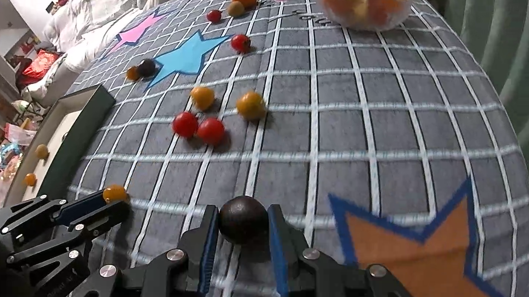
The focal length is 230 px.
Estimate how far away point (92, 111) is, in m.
0.250
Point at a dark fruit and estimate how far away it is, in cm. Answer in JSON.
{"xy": [243, 217], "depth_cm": 11.0}
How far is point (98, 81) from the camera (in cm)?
37.1
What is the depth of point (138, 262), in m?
0.140
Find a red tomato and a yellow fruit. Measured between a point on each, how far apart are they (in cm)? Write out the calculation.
Red tomato: at (184, 124), depth: about 17.4 cm
Yellow fruit: at (203, 96), depth: about 18.8 cm
Difference in the image plane: about 2.9 cm
Depth difference = 18.8 - 17.4 = 1.4 cm
Straight-line distance = sqrt(difference in the image plane^2 + depth difference^2) = sqrt(2.9^2 + 1.4^2) = 3.2 cm
